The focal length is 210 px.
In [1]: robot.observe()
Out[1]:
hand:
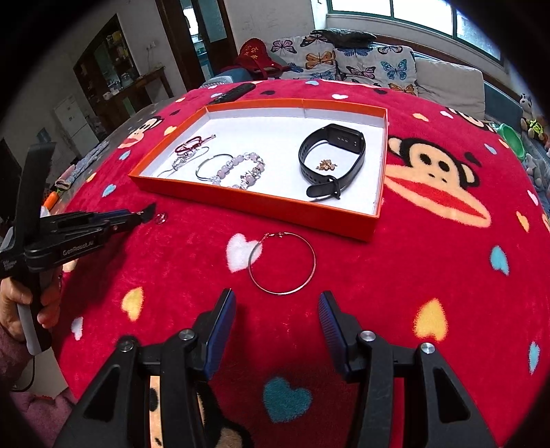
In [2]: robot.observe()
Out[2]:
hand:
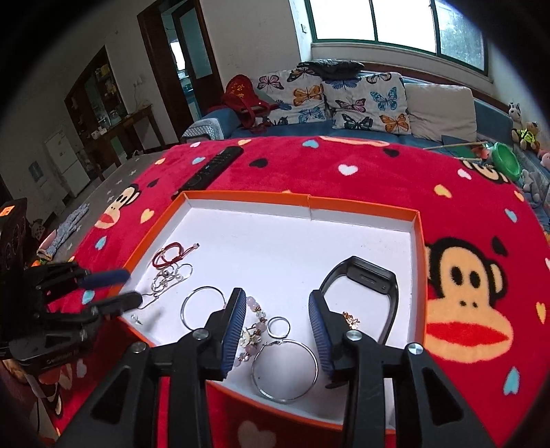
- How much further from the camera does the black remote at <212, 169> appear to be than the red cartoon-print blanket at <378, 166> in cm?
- 4 centimetres
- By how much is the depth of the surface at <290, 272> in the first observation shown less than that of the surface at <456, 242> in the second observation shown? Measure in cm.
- 3 centimetres
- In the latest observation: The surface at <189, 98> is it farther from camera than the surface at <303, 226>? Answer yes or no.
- yes
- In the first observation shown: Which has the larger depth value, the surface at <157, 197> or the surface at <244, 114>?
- the surface at <244, 114>
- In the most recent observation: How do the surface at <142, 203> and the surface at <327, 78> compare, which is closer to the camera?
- the surface at <142, 203>
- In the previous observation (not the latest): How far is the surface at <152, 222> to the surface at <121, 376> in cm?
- 19 centimetres
